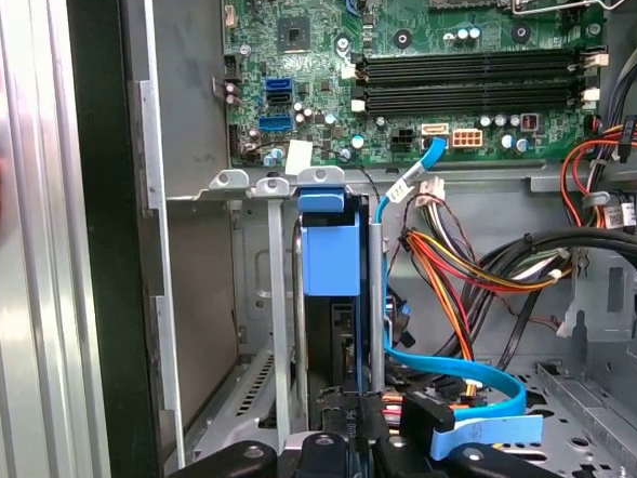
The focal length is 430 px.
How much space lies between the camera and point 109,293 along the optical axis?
5.99 inches

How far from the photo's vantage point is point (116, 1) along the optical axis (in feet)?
0.464

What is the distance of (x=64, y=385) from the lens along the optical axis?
0.351 m

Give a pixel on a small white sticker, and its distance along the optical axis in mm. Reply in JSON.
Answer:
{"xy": [300, 155], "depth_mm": 246}

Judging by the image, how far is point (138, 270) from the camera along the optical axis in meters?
0.151

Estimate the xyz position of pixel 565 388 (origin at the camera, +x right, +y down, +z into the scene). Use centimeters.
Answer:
(16.3, 9.9, 27.7)

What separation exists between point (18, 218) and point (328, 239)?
305 mm

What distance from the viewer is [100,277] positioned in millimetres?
152

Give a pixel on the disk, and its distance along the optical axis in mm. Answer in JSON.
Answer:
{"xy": [329, 261], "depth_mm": 160}

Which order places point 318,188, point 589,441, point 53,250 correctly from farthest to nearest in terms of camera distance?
point 53,250
point 589,441
point 318,188

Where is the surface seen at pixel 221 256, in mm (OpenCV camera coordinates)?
(-67, 12, 294)

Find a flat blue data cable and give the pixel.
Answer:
[463, 368]

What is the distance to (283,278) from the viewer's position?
16.7 cm

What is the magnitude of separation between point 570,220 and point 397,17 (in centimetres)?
17.2

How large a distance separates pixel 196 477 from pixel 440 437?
0.199 ft

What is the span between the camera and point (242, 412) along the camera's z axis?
0.221 metres

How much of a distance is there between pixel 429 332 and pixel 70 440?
1.027 ft

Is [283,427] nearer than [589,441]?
Yes

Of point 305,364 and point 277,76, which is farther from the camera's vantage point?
point 277,76

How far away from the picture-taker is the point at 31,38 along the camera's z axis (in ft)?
1.064
